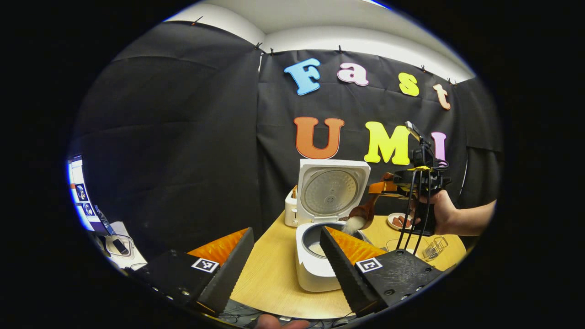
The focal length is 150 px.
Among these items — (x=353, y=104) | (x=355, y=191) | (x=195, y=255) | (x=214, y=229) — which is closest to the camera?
(x=195, y=255)

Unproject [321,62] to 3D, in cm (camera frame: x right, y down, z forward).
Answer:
(20.7, -85.6, 77.8)

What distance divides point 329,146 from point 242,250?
838mm

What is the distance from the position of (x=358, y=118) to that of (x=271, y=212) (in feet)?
3.024

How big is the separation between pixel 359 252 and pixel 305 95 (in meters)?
0.969

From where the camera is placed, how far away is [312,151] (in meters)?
0.885

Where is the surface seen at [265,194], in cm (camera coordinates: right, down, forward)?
(-18.0, 21.6, 96.1)

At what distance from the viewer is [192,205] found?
1.893 ft

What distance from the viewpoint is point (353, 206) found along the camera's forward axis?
44.9cm

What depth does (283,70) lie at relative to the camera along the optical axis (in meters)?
0.831

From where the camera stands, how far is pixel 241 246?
4.06 inches

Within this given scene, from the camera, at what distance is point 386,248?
0.415 m

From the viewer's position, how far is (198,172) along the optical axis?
60.3 centimetres

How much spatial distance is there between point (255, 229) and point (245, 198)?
0.294 metres

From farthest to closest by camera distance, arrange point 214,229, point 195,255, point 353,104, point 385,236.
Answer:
point 353,104
point 214,229
point 385,236
point 195,255

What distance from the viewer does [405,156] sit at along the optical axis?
0.736 metres

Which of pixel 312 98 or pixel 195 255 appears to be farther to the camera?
pixel 312 98

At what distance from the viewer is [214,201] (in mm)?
682

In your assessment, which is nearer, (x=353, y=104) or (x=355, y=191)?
(x=355, y=191)

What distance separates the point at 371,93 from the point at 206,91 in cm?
98.5

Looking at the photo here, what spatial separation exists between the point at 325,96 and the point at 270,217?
101.7 centimetres

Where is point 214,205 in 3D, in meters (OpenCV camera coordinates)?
(-0.421, 0.238, 0.680)

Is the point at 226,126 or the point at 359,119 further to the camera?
the point at 359,119
